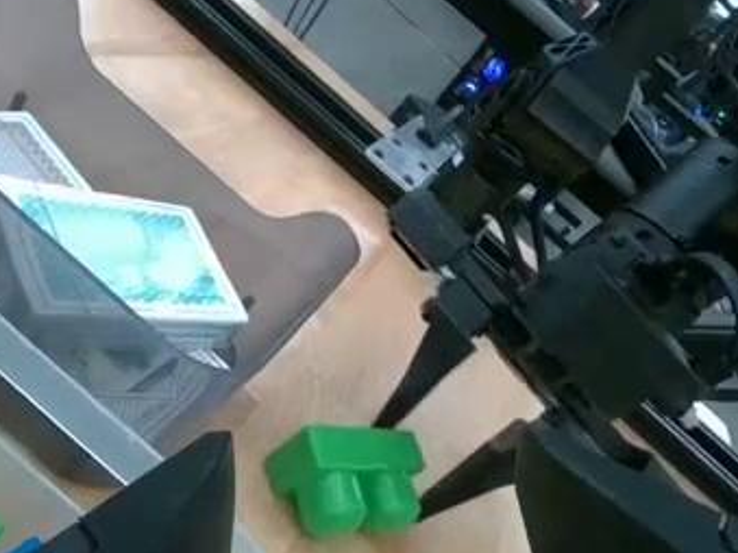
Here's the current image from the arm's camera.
**Is it the case that point column 564, row 120 is closer to the camera than point column 31, row 292?
(1) Yes (2) No**
2

**Is it the case that point column 136, row 355 is closer to the camera than point column 591, row 46?
(1) No (2) Yes**
2

**Is it the case that point column 369, row 445 is closer to the camera than point column 253, row 18?
(1) Yes (2) No**
1

**Work out how far point column 273, row 160 is from the camera's viewpoint.
(1) 1418mm (2) 501mm (3) 842mm (4) 2385mm**
2

